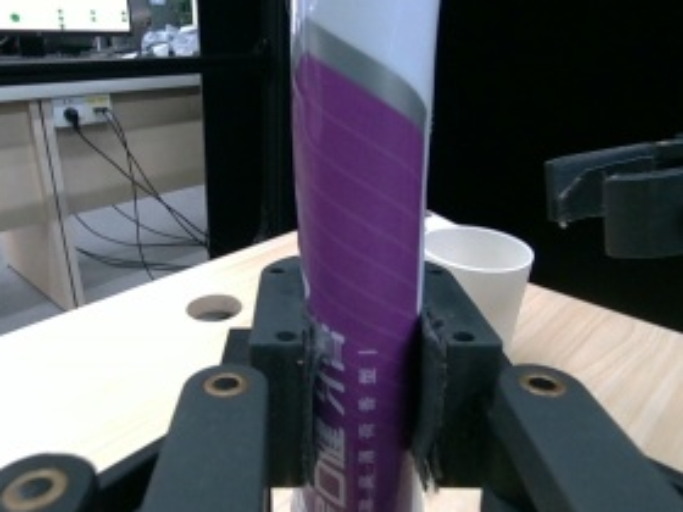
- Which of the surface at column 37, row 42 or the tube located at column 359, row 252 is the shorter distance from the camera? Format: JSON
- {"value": "tube located at column 359, row 252"}
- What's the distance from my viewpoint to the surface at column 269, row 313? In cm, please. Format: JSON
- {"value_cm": 8.4}
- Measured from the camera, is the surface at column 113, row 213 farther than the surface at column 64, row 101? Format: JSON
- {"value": true}
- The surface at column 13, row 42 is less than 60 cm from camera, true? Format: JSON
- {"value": false}
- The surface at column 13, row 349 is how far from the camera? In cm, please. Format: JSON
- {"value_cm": 39.2}
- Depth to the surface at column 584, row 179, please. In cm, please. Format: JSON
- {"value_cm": 20.8}
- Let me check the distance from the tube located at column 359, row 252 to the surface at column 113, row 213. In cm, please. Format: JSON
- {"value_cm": 242.4}
